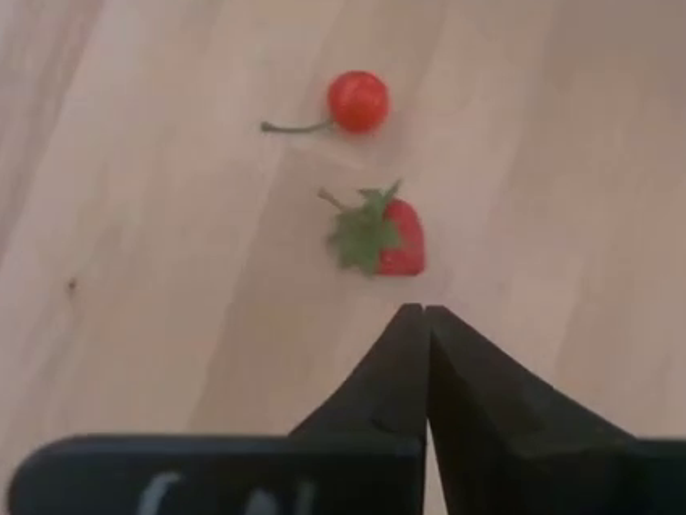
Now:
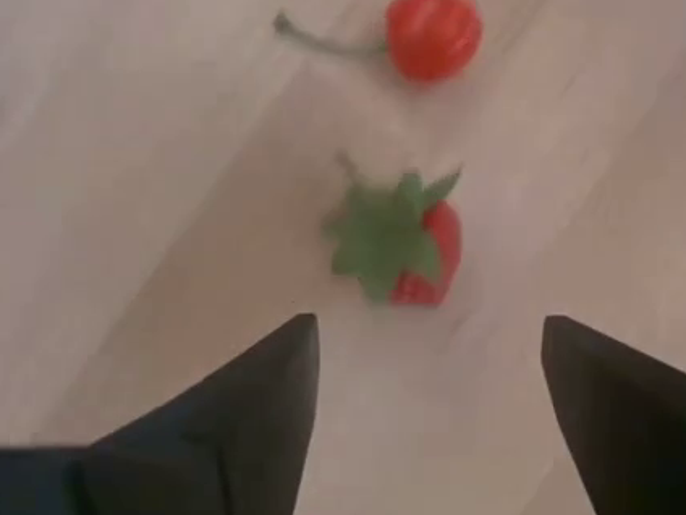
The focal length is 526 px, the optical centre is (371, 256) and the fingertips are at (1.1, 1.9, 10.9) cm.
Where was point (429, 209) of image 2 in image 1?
[387, 206]
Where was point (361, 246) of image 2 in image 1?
[353, 245]
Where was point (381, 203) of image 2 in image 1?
[357, 214]
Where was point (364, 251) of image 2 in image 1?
[356, 248]
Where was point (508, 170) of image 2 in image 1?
[443, 168]
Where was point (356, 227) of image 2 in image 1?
[347, 235]
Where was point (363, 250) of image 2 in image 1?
[355, 247]
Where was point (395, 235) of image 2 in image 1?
[371, 230]
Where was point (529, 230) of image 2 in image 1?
[472, 203]
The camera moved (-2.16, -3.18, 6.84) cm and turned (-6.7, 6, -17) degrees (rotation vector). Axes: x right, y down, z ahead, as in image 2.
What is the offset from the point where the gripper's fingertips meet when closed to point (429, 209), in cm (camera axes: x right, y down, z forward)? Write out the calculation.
Same point in image 1: (387, 206)
Lens distortion: small
Without the rotation = (387, 206) rotated by (6.7, -6, 17) degrees = (356, 143)
Parallax in x = 356 − 429 = -73 px
Pixels from centre = 356 − 371 = -15 px
Depth = (focal length × move right − pixels from centre × move ahead) / parallax = (526 × (-2.16) − (-15) × 6.84) / (-73) = (-1136.16 − (-102.6)) / (-73) = -1033.56 / (-73) = 14.2 cm
Right of the camera = (x − centre x) × depth / focal length = (429 − 371) × 14.2 / 526 = 1.6 cm
Down from the camera = (y − centre y) × depth / focal length = (209 − 256) × 14.2 / 526 = -1.3 cm
From the fingertips = (right, down, depth) − fingertips = (1.6, -1.3, 14.2) − (1.1, 1.9, 10.9) = (0.5, -3.2, 3.3) cm
If I closed now, would that point be between the fingertips? no
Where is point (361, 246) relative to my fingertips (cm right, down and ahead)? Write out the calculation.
Same point in image 1: (353, 245)
Lens distortion: small
Without the rotation = (353, 245) rotated by (6.7, -6, 17) degrees = (311, 170)
Parallax in y = 170 − 246 = -76 px
Pixels from centre = 170 − 256 = -86 px
Depth = (focal length × move down − pixels from centre × move ahead) / parallax = (526 × (-3.18) − (-86) × 6.84) / (-76) = (-1672.68 − (-588.24)) / (-76) = -1084.44 / (-76) = 14.3 cm
Right of the camera = (x − centre x) × depth / focal length = (361 − 371) × 14.3 / 526 = -0.3 cm
Down from the camera = (y − centre y) × depth / focal length = (246 − 256) × 14.3 / 526 = -0.3 cm
From the fingertips = (right, down, depth) − fingertips = (-0.3, -0.3, 14.3) − (1.1, 1.9, 10.9) = (-1.4, -2.2, 3.4) cm
If I closed now, would that point be between the fingertips? no
